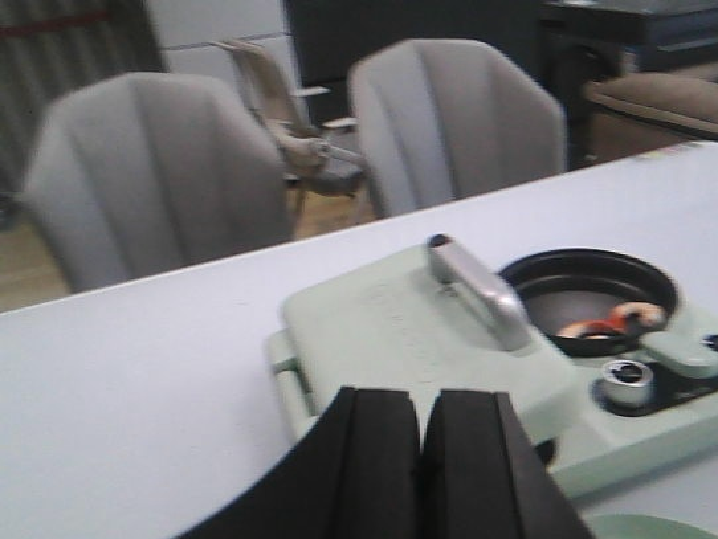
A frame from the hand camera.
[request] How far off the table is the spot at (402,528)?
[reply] It's 30.9 cm up.
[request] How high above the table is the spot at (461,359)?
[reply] It's 11.6 cm up.
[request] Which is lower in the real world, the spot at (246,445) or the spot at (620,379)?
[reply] The spot at (246,445) is lower.
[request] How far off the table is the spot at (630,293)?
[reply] Its height is 5.7 cm.
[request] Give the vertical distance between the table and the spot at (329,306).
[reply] It's 10.6 cm up.
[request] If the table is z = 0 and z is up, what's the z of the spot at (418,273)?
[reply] It's 11.9 cm up.
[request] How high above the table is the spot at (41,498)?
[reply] It's 0.0 cm up.
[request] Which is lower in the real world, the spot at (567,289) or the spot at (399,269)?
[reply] The spot at (567,289) is lower.
